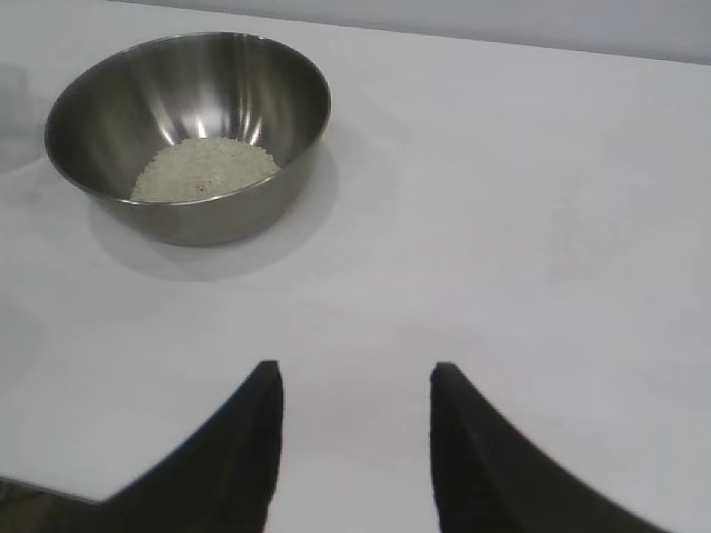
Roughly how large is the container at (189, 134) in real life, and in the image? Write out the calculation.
Physical span: about 18.1 cm
Edge pixels: (66, 88), (309, 173)
Span in the image = sqrt((309 - 66)^2 + (173 - 88)^2) = 257 px
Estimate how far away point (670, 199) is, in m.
0.439
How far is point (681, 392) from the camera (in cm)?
33.5
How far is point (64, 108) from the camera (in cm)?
39.7
